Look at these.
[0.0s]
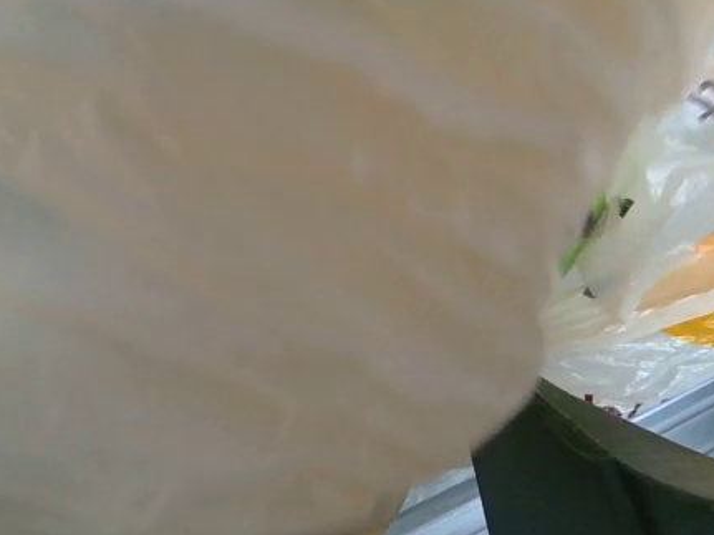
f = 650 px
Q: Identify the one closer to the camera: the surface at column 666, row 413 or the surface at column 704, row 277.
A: The surface at column 704, row 277.
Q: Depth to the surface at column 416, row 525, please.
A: About 25.1 centimetres.
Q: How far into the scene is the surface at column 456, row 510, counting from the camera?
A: About 25.9 centimetres.
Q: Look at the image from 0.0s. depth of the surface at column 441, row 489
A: About 25.2 centimetres.
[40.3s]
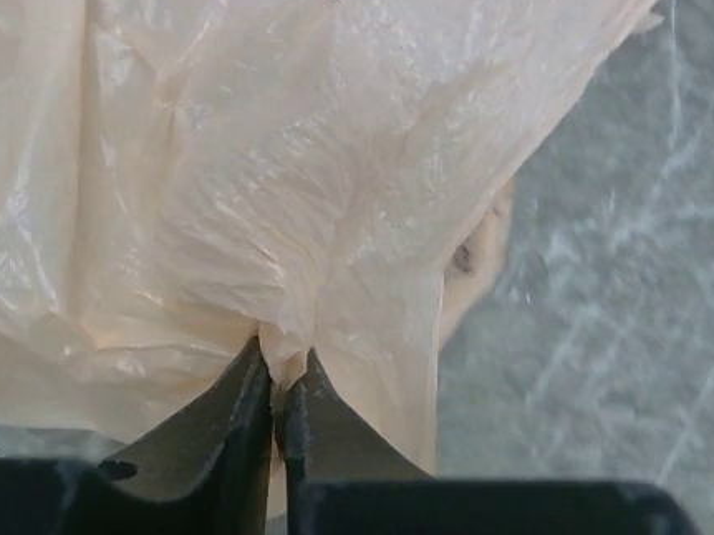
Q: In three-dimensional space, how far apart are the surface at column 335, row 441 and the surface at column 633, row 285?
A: About 36.4 centimetres.
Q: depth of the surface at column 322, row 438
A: About 8.9 centimetres.
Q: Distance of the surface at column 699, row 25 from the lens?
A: About 45.6 centimetres.
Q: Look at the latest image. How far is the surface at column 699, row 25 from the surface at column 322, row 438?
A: About 47.5 centimetres.
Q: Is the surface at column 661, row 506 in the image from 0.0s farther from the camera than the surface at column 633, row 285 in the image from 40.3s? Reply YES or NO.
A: NO.
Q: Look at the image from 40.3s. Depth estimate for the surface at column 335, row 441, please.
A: About 8.8 centimetres.
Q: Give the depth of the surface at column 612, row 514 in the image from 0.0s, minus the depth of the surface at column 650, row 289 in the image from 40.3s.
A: -33.7 centimetres.
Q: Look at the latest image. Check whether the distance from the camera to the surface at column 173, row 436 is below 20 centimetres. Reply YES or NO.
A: YES.
